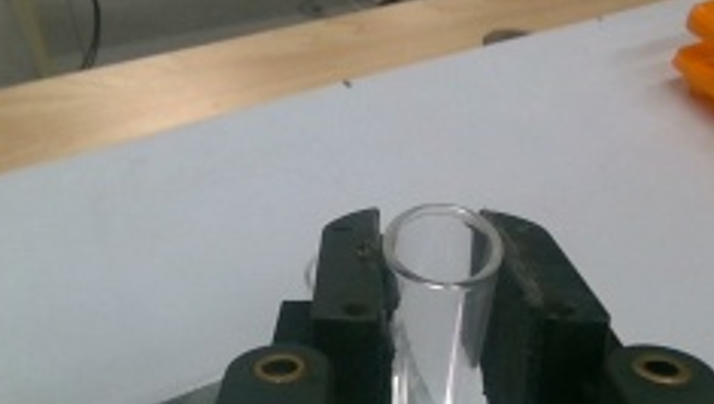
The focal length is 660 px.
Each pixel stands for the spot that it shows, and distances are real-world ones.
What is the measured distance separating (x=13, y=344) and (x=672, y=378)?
22.5 centimetres

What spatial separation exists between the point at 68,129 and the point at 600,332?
1.103ft

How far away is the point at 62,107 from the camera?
36.8cm

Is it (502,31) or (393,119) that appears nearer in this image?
(393,119)

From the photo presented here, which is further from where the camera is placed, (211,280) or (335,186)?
(335,186)

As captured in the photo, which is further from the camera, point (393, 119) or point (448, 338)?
point (393, 119)

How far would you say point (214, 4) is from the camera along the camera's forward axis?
1.82 m

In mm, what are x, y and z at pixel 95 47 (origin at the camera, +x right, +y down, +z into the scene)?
(-629, -370, 1617)

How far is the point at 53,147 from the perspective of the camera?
34.1cm

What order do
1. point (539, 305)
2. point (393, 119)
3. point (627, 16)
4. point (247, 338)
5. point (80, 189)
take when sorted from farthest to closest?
point (627, 16) → point (393, 119) → point (80, 189) → point (247, 338) → point (539, 305)

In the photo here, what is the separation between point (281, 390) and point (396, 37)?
41.2 centimetres

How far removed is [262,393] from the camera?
0.07 metres

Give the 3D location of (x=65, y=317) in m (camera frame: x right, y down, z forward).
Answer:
(-0.107, 0.043, 0.240)

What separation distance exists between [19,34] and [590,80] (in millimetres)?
1675

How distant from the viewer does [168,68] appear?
406mm

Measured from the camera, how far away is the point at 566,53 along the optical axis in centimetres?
41.8

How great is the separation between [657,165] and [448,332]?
0.29 metres

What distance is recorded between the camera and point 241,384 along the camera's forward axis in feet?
0.23

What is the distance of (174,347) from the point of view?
234mm

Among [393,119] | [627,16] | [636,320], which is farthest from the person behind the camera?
[627,16]

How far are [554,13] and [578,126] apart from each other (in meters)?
0.17

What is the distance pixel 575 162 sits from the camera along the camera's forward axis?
336 millimetres

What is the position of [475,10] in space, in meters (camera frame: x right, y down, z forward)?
(0.087, -0.139, 0.495)
